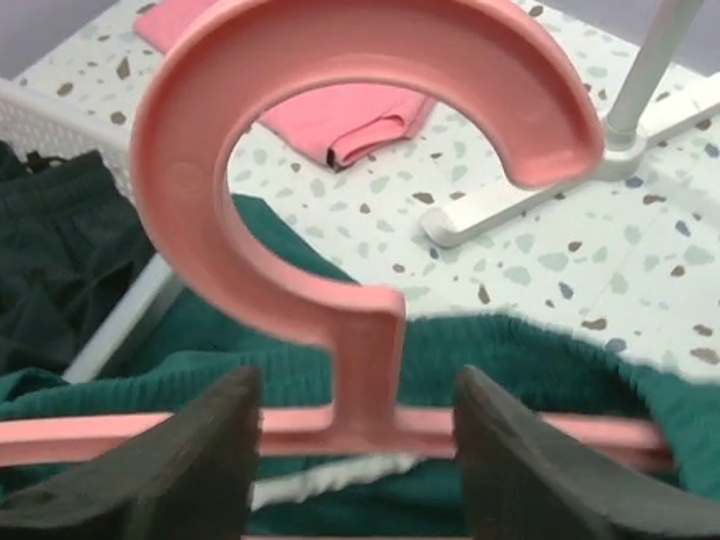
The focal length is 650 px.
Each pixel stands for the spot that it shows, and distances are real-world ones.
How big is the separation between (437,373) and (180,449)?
14.3 cm

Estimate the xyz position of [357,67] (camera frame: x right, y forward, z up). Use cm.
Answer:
(0.0, 10.2, 3.1)

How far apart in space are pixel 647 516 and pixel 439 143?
1.803ft

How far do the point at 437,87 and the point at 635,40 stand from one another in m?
0.641

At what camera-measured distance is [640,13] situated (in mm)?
644

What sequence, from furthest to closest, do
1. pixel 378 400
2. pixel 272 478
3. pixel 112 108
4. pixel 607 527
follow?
pixel 112 108 > pixel 272 478 > pixel 378 400 > pixel 607 527

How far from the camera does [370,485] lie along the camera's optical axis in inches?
10.04

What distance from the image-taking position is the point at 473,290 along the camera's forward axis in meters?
0.514

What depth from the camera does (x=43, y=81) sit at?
66.5 cm

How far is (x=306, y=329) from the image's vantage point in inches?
5.35

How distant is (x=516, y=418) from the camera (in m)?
0.105

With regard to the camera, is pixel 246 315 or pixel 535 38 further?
pixel 246 315

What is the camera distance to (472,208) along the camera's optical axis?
53.1 cm

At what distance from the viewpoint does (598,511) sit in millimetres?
64

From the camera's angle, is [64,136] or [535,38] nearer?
[535,38]

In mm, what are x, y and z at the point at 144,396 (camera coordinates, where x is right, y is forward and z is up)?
(-76, 225, -45)

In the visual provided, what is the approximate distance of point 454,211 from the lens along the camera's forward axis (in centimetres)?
53.1

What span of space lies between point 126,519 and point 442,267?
472 mm

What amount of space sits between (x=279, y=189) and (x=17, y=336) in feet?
0.820

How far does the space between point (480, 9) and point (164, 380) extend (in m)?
0.178

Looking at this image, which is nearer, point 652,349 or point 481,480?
point 481,480

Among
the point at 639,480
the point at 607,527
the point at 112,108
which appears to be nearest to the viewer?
the point at 607,527

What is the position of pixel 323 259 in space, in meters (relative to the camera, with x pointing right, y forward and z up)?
(-0.029, 0.512, 0.008)
